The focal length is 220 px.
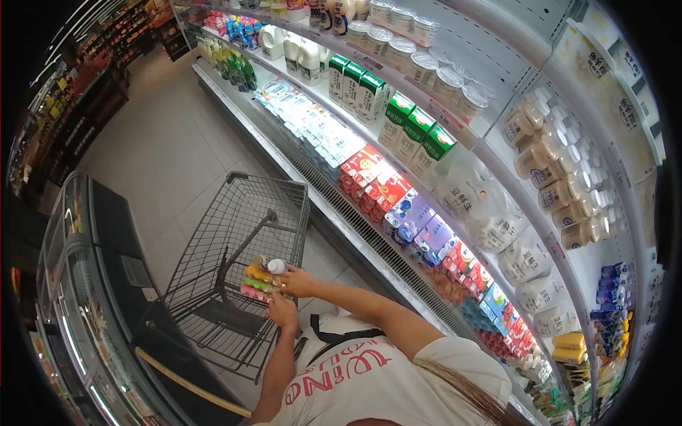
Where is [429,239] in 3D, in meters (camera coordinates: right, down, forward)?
(0.330, 0.093, 0.758)

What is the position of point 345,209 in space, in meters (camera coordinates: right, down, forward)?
(0.027, -0.024, 1.074)

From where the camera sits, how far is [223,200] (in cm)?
84.4

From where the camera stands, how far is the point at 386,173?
0.84m

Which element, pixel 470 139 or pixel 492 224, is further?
pixel 492 224

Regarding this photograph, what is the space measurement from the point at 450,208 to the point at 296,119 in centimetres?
80.4

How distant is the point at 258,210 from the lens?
1.05 meters

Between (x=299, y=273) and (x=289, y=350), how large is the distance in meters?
0.24

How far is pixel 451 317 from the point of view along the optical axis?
2.928ft

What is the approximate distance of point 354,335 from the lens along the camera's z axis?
0.42 m

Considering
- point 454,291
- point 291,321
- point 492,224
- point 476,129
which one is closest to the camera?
point 476,129

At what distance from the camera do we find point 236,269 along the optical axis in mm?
981

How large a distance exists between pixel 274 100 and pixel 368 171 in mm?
743

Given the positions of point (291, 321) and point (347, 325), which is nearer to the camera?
point (347, 325)

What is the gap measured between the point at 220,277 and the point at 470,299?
1171 mm

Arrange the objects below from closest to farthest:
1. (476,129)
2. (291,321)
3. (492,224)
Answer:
(476,129), (291,321), (492,224)

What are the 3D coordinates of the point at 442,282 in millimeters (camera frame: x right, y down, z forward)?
(447, 298, 845)

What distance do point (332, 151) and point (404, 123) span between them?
1.107 ft

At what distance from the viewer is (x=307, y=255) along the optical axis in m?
1.45

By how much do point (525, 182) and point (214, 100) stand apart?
2.29 meters

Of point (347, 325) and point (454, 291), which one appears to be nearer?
point (347, 325)

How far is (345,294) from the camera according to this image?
49.4 cm

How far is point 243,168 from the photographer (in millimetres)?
1607
